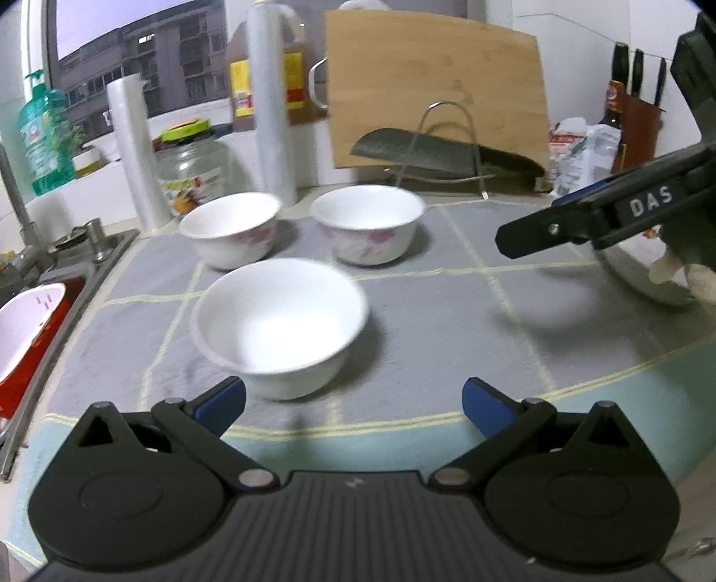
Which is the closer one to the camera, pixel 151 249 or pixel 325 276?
pixel 325 276

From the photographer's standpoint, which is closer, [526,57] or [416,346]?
[416,346]

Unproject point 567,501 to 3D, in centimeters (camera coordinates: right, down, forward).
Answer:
(4.0, 3.8, 4.4)

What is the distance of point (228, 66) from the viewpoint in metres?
0.401

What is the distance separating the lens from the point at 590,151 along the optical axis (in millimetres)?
423

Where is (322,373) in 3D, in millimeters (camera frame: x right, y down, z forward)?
(-18, 43, 188)

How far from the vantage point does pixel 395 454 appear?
0.584 ft

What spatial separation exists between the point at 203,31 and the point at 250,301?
1.899 ft

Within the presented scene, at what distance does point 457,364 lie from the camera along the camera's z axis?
229 mm

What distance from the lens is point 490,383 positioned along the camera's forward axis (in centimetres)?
21.3

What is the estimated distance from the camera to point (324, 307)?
23.9cm

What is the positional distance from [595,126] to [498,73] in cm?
19.9

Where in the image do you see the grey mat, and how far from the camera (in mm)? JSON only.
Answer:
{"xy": [448, 323], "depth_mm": 263}

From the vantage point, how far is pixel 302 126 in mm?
468

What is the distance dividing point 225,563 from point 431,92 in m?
0.511

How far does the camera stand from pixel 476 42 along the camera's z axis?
1.225 ft

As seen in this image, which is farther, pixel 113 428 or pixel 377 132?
pixel 377 132

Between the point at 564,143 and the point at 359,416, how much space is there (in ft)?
1.836
